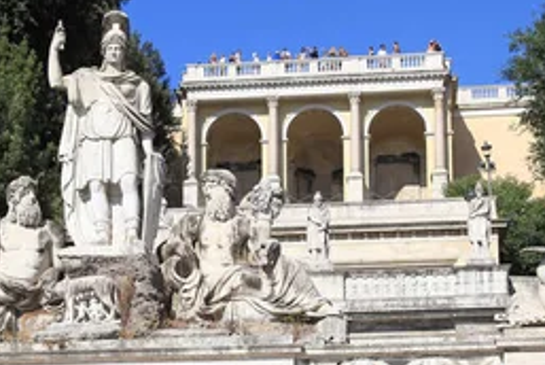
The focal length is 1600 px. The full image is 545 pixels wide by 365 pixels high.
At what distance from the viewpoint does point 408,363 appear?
62.7 feet

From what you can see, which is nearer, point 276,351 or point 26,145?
point 276,351

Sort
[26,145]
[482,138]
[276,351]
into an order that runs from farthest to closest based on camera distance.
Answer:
[482,138]
[26,145]
[276,351]

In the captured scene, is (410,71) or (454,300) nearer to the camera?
(454,300)

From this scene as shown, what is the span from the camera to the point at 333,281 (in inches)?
1395

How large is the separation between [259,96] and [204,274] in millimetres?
48285

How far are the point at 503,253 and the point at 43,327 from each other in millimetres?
32188

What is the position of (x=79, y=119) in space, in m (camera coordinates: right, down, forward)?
(-2.55, -0.83, 21.11)

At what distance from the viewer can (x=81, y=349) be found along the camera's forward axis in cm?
1931

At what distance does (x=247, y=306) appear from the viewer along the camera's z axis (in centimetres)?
1981

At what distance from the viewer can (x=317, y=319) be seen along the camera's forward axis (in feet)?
65.5

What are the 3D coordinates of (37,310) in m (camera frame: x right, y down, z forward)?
(-2.97, 1.62, 20.07)

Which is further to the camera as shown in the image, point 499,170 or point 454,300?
point 499,170

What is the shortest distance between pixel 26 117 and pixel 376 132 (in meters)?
39.0

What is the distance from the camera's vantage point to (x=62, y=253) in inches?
798

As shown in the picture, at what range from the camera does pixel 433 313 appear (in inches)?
1355

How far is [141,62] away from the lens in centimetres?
4395

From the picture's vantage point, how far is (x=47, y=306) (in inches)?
789

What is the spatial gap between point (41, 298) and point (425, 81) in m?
49.0

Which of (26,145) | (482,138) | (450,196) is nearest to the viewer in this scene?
(26,145)

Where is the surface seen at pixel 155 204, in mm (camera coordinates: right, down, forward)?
(-1525, 291, 20898)

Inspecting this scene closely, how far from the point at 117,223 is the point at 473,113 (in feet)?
170

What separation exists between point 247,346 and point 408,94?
50.1 metres
